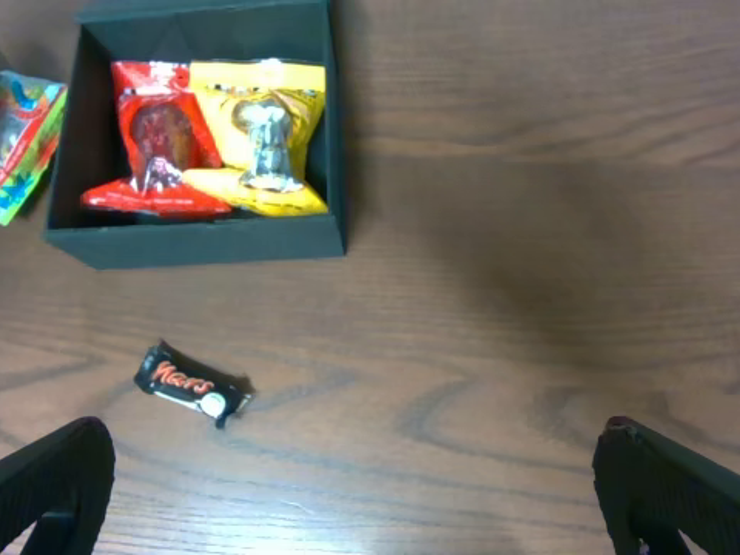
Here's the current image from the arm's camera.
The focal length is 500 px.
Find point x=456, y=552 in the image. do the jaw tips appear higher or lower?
Higher.
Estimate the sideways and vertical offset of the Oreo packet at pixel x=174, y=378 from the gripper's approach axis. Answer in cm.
12.6 centimeters to the left and 14.3 centimeters down.
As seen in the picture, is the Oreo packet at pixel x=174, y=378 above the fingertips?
Yes.
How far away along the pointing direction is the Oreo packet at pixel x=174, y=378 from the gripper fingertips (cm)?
22.0 centimeters.
